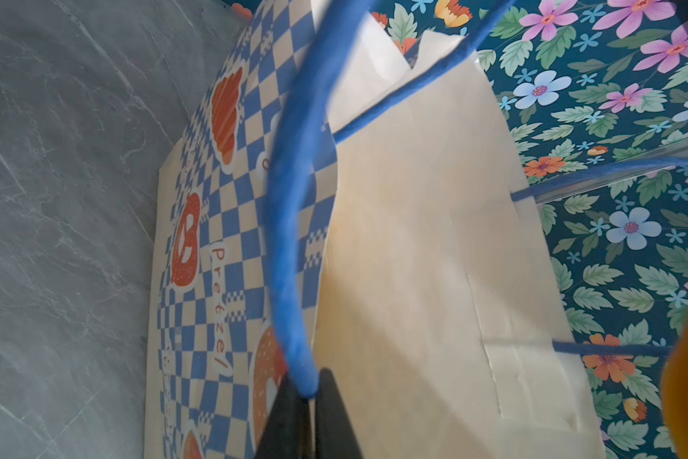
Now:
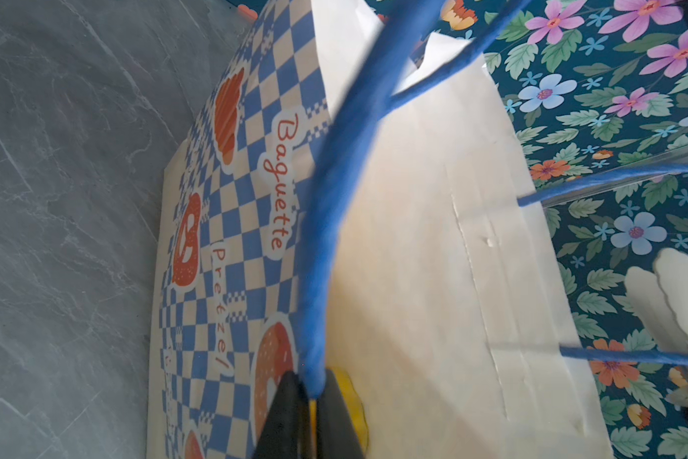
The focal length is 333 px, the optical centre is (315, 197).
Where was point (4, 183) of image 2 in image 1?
out of view
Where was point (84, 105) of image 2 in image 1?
[77, 105]
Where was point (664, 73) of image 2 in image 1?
[657, 69]
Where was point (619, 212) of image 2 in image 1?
[614, 208]
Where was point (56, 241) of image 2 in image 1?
[50, 243]
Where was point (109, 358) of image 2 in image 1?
[105, 360]
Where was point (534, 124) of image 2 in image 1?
[529, 120]
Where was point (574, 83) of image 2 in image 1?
[569, 80]
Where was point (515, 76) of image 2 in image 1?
[510, 73]
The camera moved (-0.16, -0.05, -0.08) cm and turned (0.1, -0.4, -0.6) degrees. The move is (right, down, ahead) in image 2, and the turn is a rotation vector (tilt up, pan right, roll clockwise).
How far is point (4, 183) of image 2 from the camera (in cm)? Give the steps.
Same point in image 1: out of view, so can't triangulate
Depth: about 28.0 cm
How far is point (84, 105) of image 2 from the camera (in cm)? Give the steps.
Same point in image 1: (77, 105)
Lens distortion: small
Corrected for the turn = (77, 105) rotated by (-0.1, 0.4, 0.6) degrees = (82, 104)
Disparity in x = 82 - 84 = -2 px, too small to triangulate
Depth: about 33.2 cm
